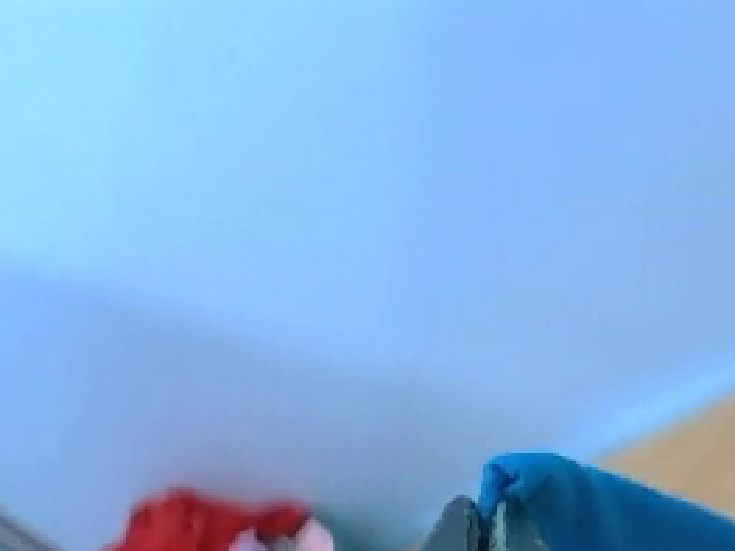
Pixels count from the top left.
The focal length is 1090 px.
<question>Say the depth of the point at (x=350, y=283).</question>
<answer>93 cm.</answer>
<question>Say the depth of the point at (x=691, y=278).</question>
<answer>87 cm.</answer>
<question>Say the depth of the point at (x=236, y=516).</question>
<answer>107 cm.</answer>
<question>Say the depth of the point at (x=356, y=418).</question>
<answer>102 cm.</answer>
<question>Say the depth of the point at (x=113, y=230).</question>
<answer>93 cm.</answer>
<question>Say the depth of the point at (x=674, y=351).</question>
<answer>92 cm.</answer>
